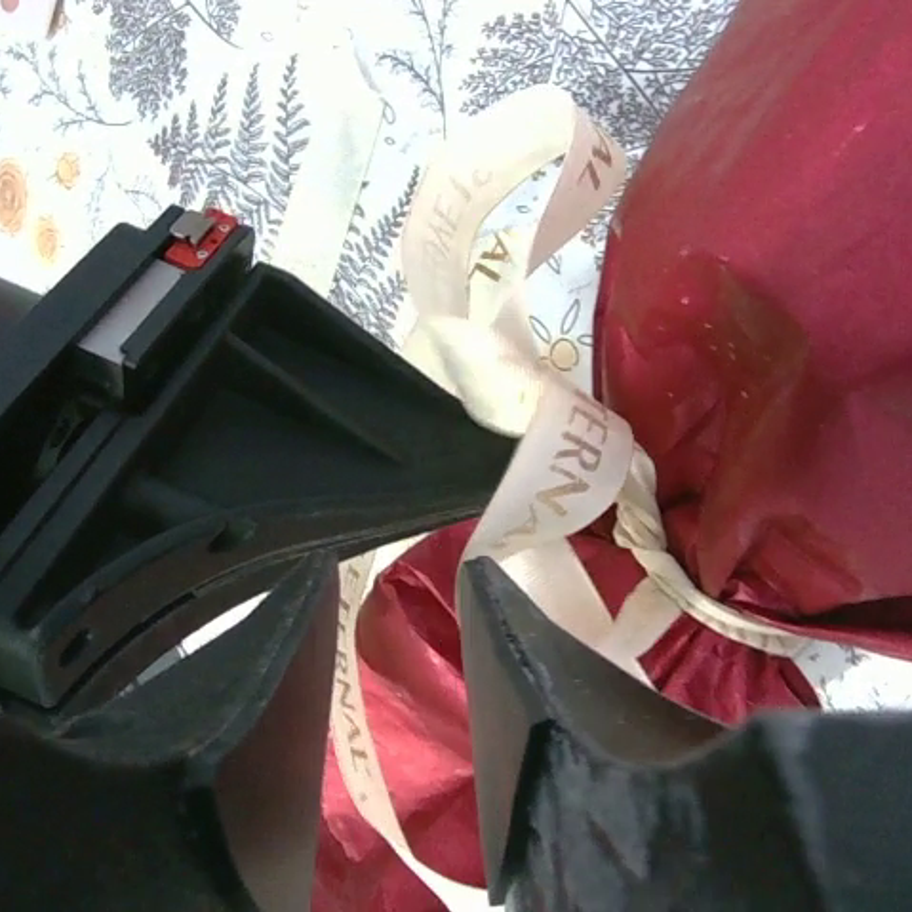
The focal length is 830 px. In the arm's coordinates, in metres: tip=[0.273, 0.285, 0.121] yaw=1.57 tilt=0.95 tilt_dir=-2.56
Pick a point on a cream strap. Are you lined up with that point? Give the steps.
Cream strap: pixel (577, 467)
Going straight down, the gripper lands at: (641, 487)
Error right in the picture ≈ 0.012 m (measured in the arm's xy plane; from this camera angle, the point appears left of the landing spot)
Error up in the picture ≈ 0.014 m
Picture right, in the arm's axes = (cos(yaw), sin(yaw)) = (cos(1.57), sin(1.57)) = (0.001, 1.000)
Picture up, in the arm's axes = (-sin(yaw), cos(yaw)) = (-1.000, 0.001)
Move = error right * picture right + error up * picture up = 0.012 * (0.001, 1.000) + 0.014 * (-1.000, 0.001) = (-0.014, 0.012) m
Target = tip + move = (0.273, 0.285) + (-0.014, 0.012) = (0.259, 0.297) m
Length of the move = sqrt((-0.014)^2 + 0.012^2) = 0.018 m
Lined up (within 0.02 m)? 0.018 < 0.02, so yes
